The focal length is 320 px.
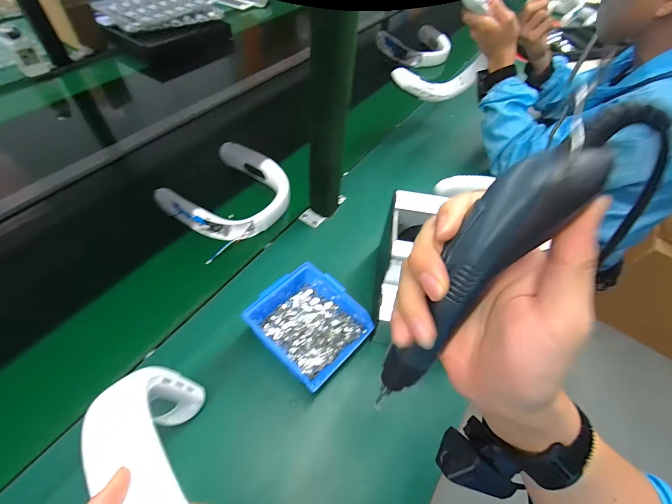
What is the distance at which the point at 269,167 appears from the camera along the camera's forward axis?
645 mm

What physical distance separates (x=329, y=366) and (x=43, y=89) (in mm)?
1159

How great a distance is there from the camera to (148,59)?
1.028 m

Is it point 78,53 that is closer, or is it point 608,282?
point 608,282

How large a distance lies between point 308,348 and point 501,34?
26.55 inches

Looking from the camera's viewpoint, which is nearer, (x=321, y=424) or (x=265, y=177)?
(x=321, y=424)

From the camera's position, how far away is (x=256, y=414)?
0.412m

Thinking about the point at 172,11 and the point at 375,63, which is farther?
the point at 375,63

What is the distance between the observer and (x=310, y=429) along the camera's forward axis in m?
0.403

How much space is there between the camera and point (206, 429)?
397 mm

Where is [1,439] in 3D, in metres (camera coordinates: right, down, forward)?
(-0.448, 0.251, 0.430)

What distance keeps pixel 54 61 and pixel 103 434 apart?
1.160m

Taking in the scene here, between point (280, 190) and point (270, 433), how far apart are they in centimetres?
40.7

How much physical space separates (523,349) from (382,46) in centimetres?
128.0

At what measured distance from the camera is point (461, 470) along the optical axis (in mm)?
238

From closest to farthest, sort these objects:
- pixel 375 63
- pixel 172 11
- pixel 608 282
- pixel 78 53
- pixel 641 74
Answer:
pixel 641 74, pixel 608 282, pixel 78 53, pixel 172 11, pixel 375 63

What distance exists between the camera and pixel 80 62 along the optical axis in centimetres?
96.9

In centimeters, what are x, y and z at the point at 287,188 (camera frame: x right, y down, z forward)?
(-9.4, -12.4, 62.2)

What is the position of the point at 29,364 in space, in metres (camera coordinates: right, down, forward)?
(-0.426, 0.156, 0.445)

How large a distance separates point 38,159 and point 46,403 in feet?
3.133

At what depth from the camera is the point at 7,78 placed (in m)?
0.867

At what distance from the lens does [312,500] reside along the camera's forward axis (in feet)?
1.206

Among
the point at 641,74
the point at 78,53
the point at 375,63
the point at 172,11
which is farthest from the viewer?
the point at 375,63
